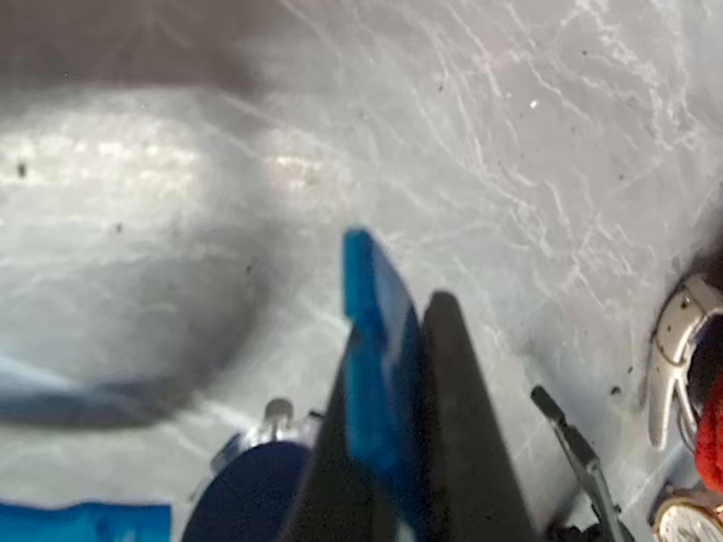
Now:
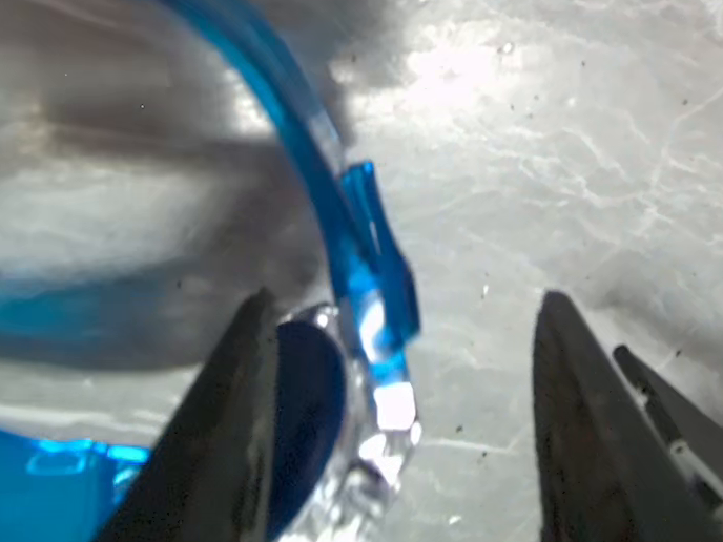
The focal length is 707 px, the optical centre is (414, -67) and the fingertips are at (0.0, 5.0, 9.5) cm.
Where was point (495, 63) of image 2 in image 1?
[522, 115]
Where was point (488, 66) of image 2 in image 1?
[517, 116]
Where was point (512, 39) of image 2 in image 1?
[538, 98]
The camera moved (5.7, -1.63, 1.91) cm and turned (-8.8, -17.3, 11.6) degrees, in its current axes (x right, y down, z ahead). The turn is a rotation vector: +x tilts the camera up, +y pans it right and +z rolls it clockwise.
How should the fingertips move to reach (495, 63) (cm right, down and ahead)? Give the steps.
Same point in image 1: (522, 115)
Lens distortion: small
Without the rotation = (522, 115) rotated by (8.8, 17.3, -11.6) degrees = (779, -34)
Shift in x = 779 - 495 = 284 px
Pixels from centre = 779 - 414 = 365 px
Depth = (focal length * move right - pixels from centre * move ahead) / shift = (707 * 5.7 - 365 * 1.91) / 284 = (4029.9 - 697.15) / 284 = 3332.75 / 284 = 11.7 cm
Right of the camera: about 1.3 cm
Down from the camera: about 2.0 cm
From the fingertips = (right, down, depth) - fingertips = (1.3, 2.0, 11.7) - (0.0, 5.0, 9.5) = (1.3, -3.0, 2.2) cm
Between the fingers? no
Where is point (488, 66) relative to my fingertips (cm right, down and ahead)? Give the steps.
Same point in image 1: (517, 116)
Lens distortion: small
Without the rotation = (517, 116) rotated by (8.8, 17.3, -11.6) degrees = (773, -32)
Shift in x = 773 - 488 = 285 px
Pixels from centre = 773 - 414 = 359 px
Depth = (focal length * move right - pixels from centre * move ahead) / shift = (707 * 5.7 - 359 * 1.91) / 285 = (4029.9 - 685.69) / 285 = 3344.21 / 285 = 11.7 cm
Right of the camera = (x - centre x) * depth / focal length = (488 - 414) * 11.7 / 707 = 1.2 cm
Down from the camera = (y - centre y) * depth / focal length = (66 - (-67)) * 11.7 / 707 = 2.2 cm
From the fingertips = (right, down, depth) - fingertips = (1.2, 2.2, 11.7) - (0.0, 5.0, 9.5) = (1.2, -2.8, 2.2) cm
Between the fingers? no
